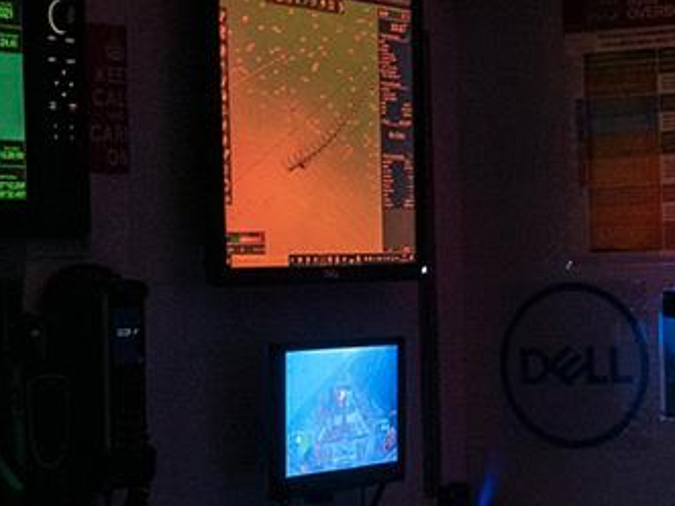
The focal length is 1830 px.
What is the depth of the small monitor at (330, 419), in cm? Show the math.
Edge pixels: (330, 343), (330, 493)
Actual span ≈ 23.0 cm
Span in pixels = 493 - 343 = 150 px
Depth = focal length * actual span / span in pixels = 1830 * 23.0 / 150 = 280.6 cm
